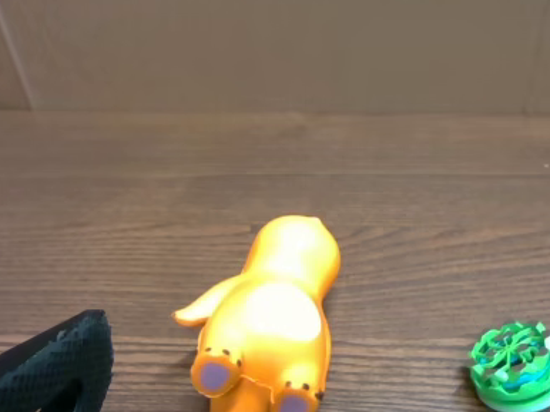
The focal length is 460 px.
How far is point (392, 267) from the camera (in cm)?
35.3
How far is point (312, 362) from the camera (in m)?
0.219
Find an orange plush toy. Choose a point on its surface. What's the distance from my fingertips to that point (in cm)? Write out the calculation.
Where the fingertips would meet: pixel (335, 335), depth ~ 9.5 cm
Orange plush toy: pixel (260, 368), depth ~ 20.9 cm
Ahead = object depth - fingertip depth = 20.9 - 9.5 = 11.4 cm
Right of the fingertips ~ -3.5 cm
Down from the fingertips ~ 5.6 cm
Straight-line distance = sqrt(ahead**2 + right**2 + down**2) = sqrt(11.4**2 + (-3.5)**2 + 5.6**2) = 13.2 cm
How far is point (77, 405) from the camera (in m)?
0.083
